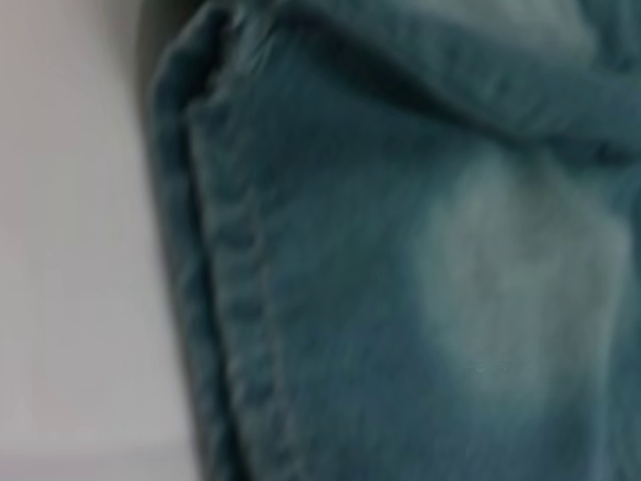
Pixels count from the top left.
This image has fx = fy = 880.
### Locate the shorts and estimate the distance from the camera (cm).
(491, 239), 29 cm

